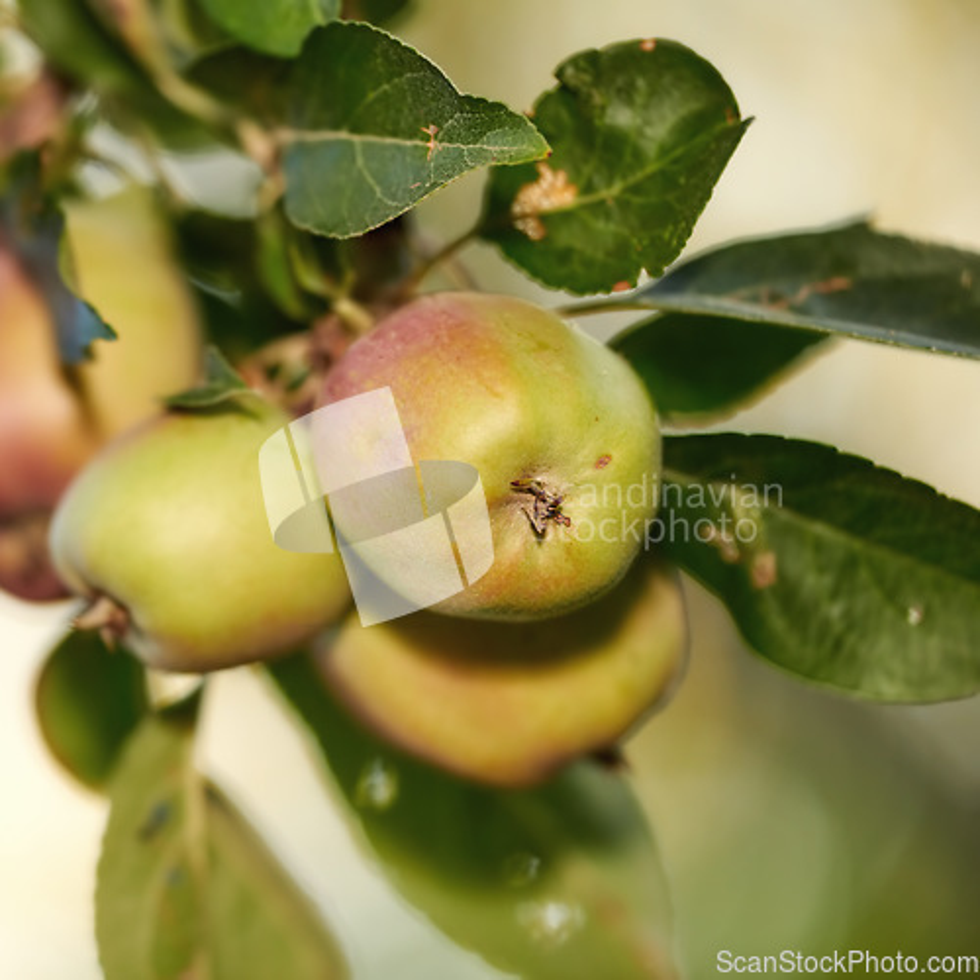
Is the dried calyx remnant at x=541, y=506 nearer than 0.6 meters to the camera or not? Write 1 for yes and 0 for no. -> 1
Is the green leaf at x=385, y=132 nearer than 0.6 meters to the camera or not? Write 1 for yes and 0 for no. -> 1
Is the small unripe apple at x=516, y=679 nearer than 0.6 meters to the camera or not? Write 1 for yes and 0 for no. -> 1
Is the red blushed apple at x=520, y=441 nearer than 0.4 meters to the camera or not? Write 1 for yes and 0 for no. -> 1
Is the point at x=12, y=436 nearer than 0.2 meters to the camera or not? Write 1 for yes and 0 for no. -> 0
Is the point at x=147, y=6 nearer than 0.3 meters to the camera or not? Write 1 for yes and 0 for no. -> 0
